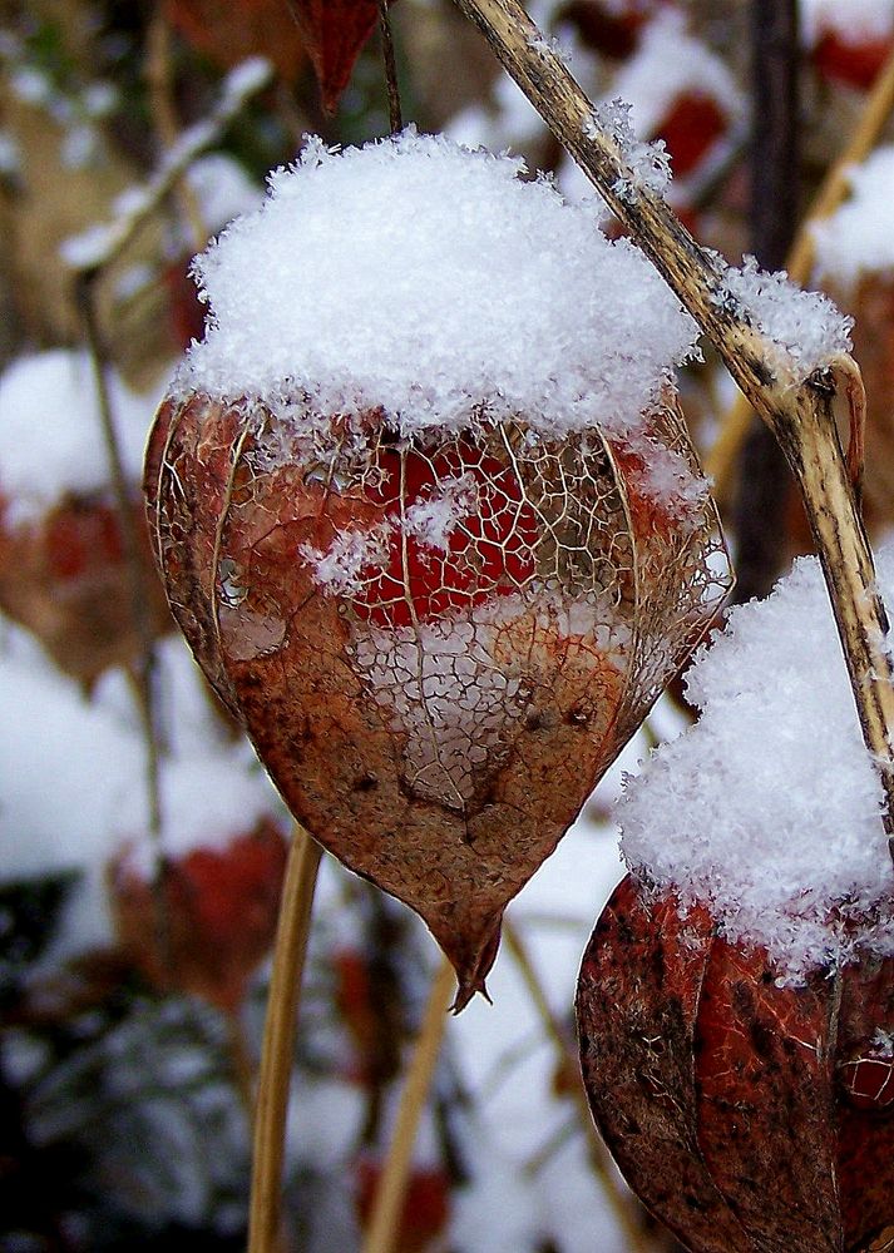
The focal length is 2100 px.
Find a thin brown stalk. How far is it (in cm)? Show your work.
Pixel: (137, 590)
Opposite edges: (87, 275), (167, 951)
Apparent span = √((167 − 87)² + (951 − 275)²) = 681 px
Physical span ≈ 7.0 cm
Distance from the camera = focal length × physical span / apparent span = 2100 × 7.0 / 681 = 21.6 cm
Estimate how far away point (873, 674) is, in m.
0.118
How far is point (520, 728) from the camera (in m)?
0.133
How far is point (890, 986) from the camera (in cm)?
13.0
